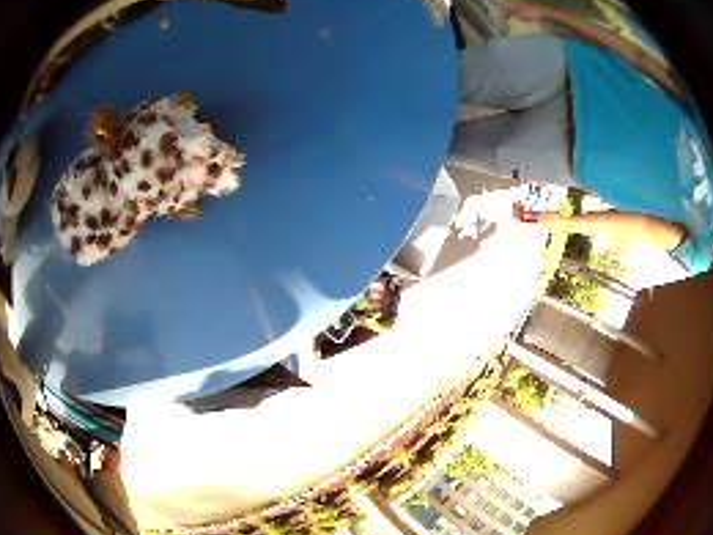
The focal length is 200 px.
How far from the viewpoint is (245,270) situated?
218mm

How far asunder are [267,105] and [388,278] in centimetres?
103.9

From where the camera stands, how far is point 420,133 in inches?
11.48

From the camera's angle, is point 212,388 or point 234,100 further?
point 212,388

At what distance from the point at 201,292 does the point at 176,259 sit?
4.6 cm

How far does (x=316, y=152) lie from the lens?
0.22 meters

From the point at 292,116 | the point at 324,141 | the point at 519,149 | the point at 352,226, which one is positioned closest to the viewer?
the point at 292,116

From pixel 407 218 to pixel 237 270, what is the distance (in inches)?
10.70

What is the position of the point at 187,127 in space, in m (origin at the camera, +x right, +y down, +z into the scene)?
(-0.116, -0.096, 0.097)

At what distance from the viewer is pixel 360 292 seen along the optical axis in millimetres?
345

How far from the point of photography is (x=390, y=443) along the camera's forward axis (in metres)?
3.49

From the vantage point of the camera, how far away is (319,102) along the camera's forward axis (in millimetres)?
192

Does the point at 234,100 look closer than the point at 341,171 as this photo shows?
Yes

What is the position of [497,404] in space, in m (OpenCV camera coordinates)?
(4.392, 4.272, 4.857)

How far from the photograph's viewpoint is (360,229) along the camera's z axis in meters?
0.29

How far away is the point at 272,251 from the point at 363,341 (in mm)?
1018

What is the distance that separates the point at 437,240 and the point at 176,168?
0.72m

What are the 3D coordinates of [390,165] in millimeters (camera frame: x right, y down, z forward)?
(51, -149, 283)

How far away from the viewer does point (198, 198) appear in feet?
0.54

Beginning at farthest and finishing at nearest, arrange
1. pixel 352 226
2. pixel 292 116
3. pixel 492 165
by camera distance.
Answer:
pixel 492 165, pixel 352 226, pixel 292 116

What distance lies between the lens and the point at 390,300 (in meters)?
1.16

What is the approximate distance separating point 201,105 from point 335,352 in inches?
42.82

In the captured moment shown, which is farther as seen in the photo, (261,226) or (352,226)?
(352,226)
